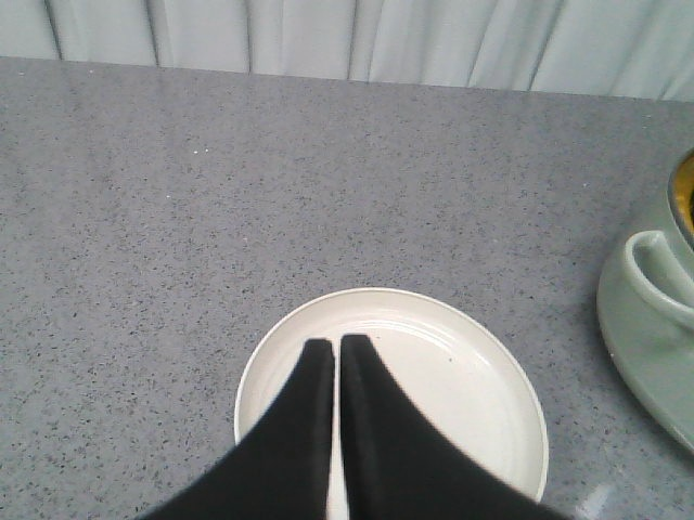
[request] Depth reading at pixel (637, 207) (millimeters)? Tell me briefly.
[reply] 548 mm, roughly.
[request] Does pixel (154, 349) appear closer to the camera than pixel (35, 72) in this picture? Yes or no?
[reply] yes
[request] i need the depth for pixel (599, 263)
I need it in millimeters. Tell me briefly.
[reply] Close to 486 mm.
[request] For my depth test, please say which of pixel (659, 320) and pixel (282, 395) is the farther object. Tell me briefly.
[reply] The farther one is pixel (659, 320).
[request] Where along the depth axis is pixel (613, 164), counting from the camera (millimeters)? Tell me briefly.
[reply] About 600 mm from the camera.
